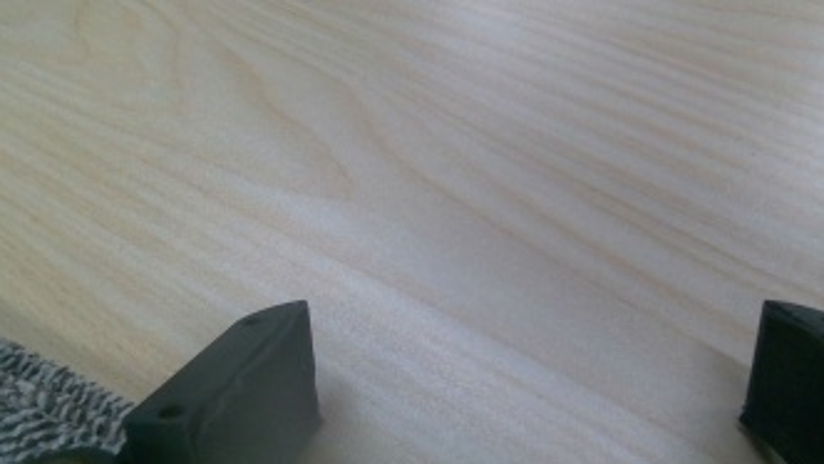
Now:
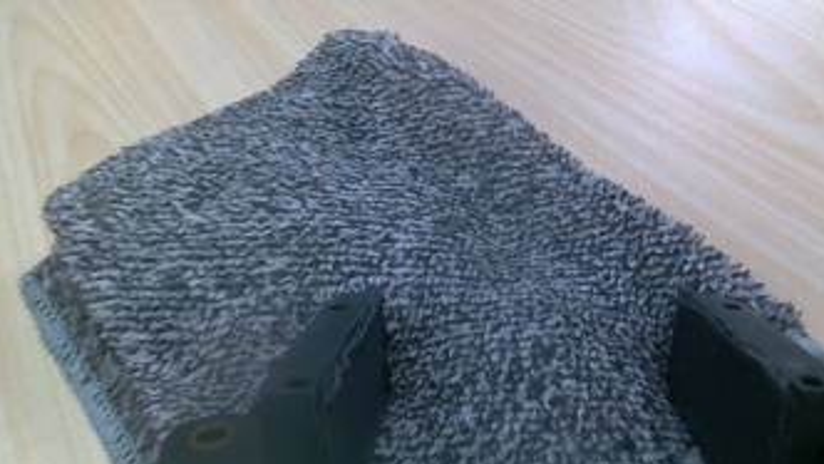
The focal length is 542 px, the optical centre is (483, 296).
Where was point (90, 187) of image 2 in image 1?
out of view
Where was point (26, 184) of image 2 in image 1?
out of view
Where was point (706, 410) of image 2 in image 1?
on the gripper
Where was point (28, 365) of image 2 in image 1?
out of view
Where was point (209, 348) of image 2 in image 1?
out of view
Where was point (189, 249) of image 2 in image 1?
out of view
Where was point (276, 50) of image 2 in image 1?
out of view
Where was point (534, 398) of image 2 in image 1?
out of view
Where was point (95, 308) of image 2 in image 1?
out of view
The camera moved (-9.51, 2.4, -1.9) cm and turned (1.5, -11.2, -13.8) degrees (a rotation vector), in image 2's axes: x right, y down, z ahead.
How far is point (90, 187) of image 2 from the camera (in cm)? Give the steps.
In image 1: out of view, so can't triangulate
Depth ≈ 10.8 cm
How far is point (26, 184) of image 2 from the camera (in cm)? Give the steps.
In image 1: out of view, so can't triangulate
Depth ≈ 15.8 cm
